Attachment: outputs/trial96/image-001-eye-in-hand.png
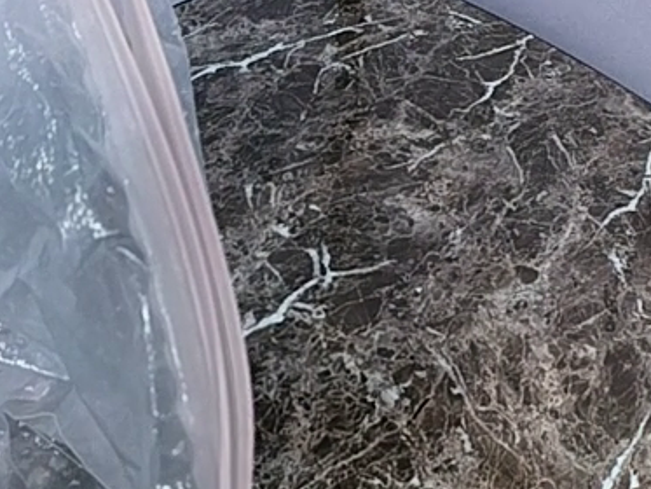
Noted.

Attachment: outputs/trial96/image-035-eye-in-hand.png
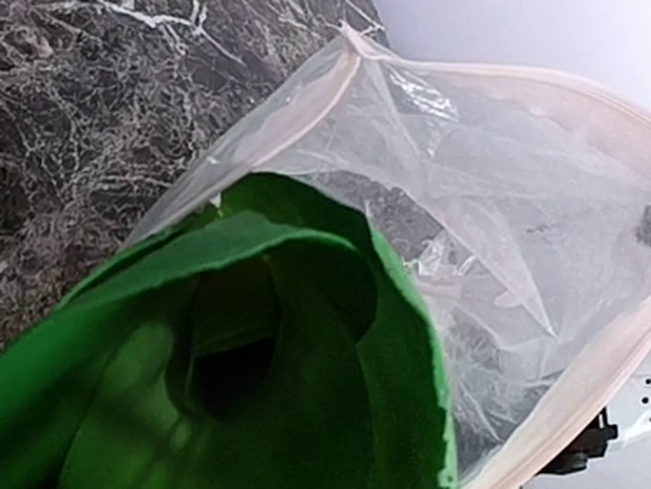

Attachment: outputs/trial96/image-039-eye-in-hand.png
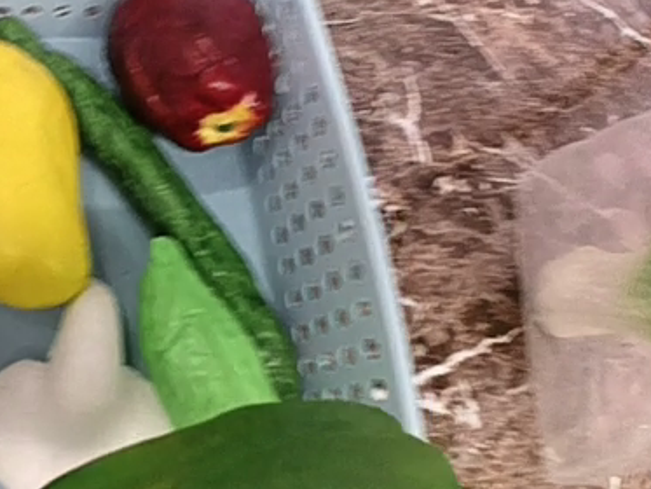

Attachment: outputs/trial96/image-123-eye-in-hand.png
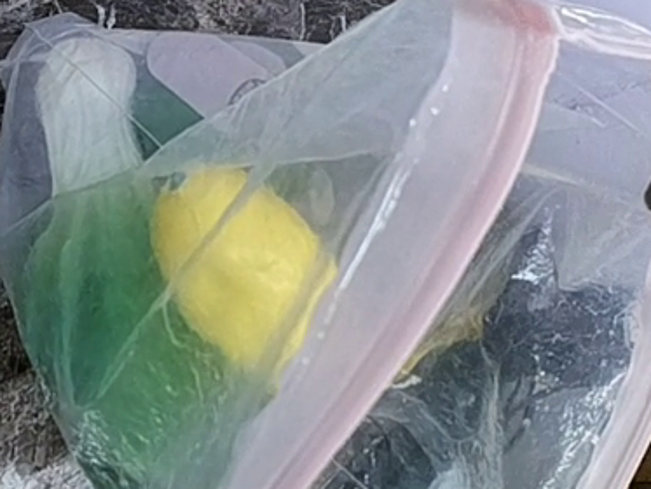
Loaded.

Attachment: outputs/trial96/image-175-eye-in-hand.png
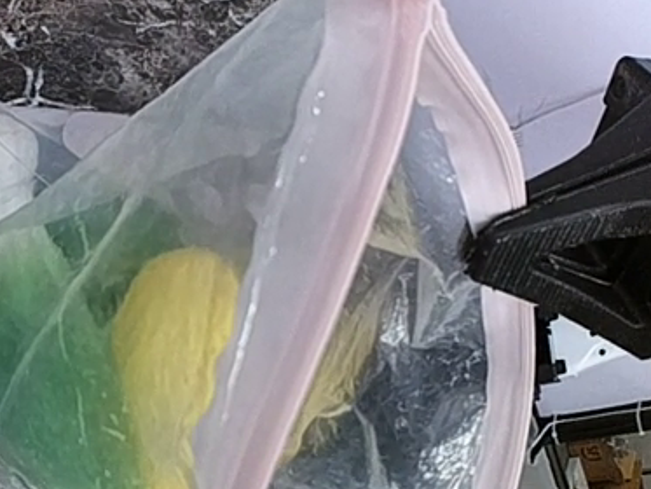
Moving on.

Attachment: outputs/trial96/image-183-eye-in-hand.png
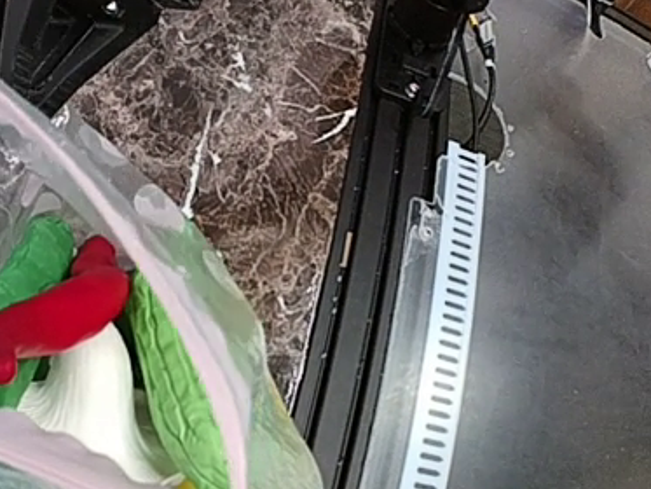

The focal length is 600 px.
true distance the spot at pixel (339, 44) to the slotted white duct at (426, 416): 0.34 meters.
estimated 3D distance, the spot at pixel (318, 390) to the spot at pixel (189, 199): 0.17 meters.
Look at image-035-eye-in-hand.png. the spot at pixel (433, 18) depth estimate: 0.75 meters.
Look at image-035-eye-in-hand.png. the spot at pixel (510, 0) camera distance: 0.70 meters.
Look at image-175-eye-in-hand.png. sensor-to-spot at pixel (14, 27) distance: 0.35 meters.
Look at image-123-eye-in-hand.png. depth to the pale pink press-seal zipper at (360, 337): 0.08 meters.
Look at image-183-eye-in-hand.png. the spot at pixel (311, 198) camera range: 0.47 meters.
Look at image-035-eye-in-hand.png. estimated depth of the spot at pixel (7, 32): 0.22 meters.
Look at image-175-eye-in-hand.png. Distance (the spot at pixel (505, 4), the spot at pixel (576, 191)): 0.56 meters.
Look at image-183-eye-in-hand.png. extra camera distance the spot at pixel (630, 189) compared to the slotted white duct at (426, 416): 0.17 meters.
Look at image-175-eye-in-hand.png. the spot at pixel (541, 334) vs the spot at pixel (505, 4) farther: The spot at pixel (505, 4).
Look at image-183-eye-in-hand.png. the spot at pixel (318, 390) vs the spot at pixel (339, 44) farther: The spot at pixel (339, 44).
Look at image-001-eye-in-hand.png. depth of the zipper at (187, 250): 0.09 meters.
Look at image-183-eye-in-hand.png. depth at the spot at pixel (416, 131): 0.52 meters.
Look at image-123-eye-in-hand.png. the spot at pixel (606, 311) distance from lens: 0.16 meters.
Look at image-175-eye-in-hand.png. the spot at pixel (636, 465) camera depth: 3.06 meters.
